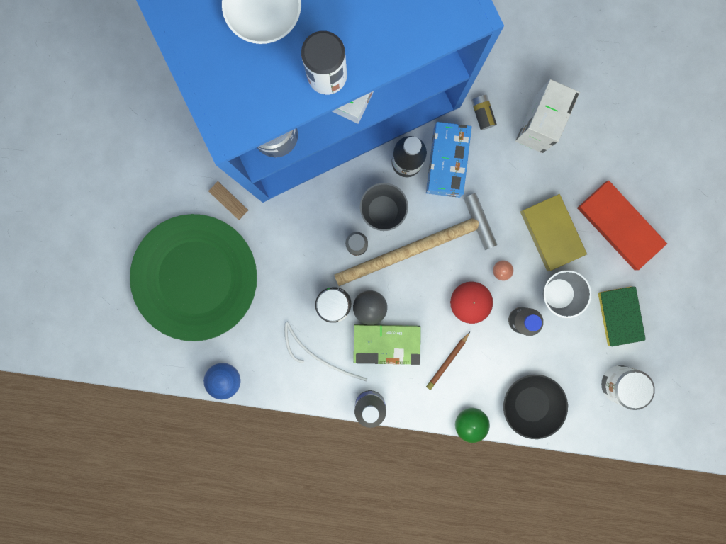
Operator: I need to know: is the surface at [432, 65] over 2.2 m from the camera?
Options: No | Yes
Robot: No
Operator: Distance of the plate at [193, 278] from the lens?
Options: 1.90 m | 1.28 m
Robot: 1.90 m
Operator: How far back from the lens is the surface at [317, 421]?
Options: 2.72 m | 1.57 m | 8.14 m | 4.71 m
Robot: 2.72 m
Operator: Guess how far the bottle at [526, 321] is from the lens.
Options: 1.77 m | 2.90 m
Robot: 1.77 m
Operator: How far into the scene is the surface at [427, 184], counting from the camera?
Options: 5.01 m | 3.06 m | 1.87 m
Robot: 1.87 m
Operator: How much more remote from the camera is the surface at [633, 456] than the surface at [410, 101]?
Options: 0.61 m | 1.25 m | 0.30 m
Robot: 0.30 m
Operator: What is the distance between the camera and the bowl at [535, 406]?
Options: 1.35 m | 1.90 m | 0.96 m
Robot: 1.90 m
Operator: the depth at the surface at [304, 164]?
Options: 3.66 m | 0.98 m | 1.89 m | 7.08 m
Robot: 1.89 m
